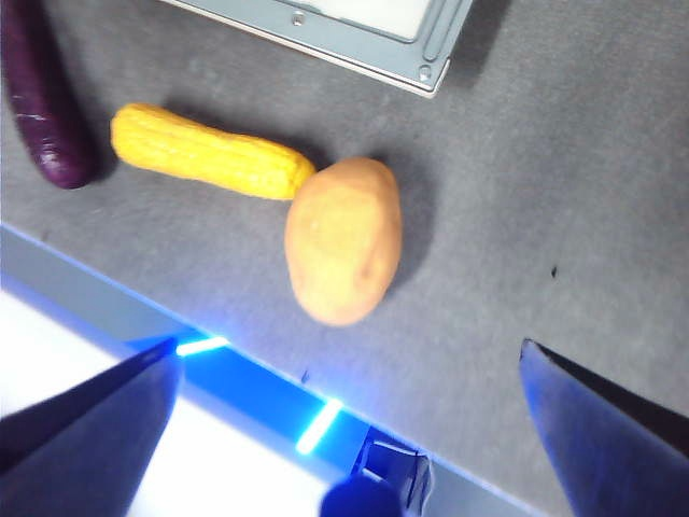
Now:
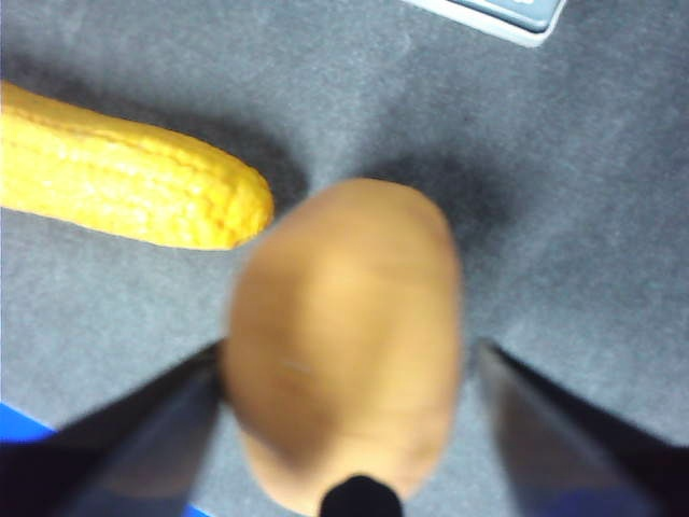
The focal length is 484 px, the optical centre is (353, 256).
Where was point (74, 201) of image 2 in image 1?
[223, 170]
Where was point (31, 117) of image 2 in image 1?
[205, 131]
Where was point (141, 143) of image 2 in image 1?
[258, 142]
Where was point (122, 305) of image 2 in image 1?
[230, 239]
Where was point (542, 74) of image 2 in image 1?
[452, 114]
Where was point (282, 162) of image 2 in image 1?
[322, 158]
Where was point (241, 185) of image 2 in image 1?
[302, 164]
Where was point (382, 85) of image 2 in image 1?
[375, 119]
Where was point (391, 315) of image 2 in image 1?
[367, 204]
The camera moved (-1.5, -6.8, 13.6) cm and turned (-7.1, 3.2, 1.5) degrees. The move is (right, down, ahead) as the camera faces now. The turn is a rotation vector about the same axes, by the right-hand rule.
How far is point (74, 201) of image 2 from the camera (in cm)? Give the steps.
Same point in image 1: (223, 170)
Lens distortion: small
Corrected for the turn = (223, 170) rotated by (7.1, -3.2, -1.5) degrees = (186, 108)
Shift in x = 186 − 74 = 112 px
Pixels from centre = 186 − 353 = -167 px
Depth = (focal length × move right − pixels from centre × move ahead) ÷ shift = (484 × (-1.5) − (-167) × 13.6) ÷ 112 = (-726 − (-2271.2)) ÷ 112 = 1545.2 ÷ 112 = 13.8 cm
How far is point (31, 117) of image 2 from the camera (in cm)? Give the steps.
Same point in image 1: (205, 131)
Lens distortion: small
Corrected for the turn = (205, 131) rotated by (7.1, -3.2, -1.5) degrees = (164, 66)
Shift in x = 164 − 31 = 133 px
Pixels from centre = 164 − 353 = -189 px
Depth = (focal length × move right − pixels from centre × move ahead) ÷ shift = (484 × (-1.5) − (-189) × 13.6) ÷ 133 = (-726 − (-2570.4)) ÷ 133 = 1844.4 ÷ 133 = 13.9 cm
